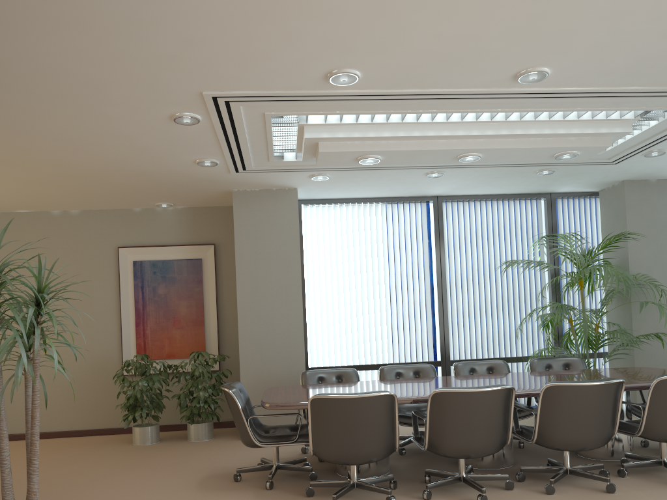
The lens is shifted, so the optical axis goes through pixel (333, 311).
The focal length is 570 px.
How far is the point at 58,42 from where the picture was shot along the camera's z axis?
3.30 meters

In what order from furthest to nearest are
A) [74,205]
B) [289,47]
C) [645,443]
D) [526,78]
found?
[74,205], [645,443], [526,78], [289,47]

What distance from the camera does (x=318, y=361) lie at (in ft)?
25.6

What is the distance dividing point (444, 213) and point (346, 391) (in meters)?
3.87

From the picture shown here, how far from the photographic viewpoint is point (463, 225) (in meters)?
8.03

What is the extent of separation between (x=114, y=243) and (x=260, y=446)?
4.28m

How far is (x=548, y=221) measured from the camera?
26.3 ft

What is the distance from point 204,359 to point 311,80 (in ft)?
15.6

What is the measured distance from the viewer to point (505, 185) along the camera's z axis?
294 inches

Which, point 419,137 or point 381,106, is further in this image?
point 419,137

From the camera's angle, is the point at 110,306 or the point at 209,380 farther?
the point at 110,306

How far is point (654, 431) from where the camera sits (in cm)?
442

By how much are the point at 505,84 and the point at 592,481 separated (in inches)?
124

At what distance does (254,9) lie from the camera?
3.05 meters

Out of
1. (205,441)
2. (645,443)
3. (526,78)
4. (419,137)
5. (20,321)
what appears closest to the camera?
(20,321)

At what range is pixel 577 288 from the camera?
766 cm

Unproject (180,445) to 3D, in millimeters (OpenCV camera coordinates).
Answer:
(-1801, 1587, 6771)

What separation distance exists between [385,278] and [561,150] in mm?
3131

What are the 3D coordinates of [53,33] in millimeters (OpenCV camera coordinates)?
(-1558, -1546, 3198)

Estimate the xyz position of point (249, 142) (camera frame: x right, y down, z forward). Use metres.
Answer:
(-0.77, -1.54, 5.25)

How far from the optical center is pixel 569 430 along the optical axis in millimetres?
4248

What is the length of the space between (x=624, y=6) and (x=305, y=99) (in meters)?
2.12

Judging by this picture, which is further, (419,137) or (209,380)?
(209,380)
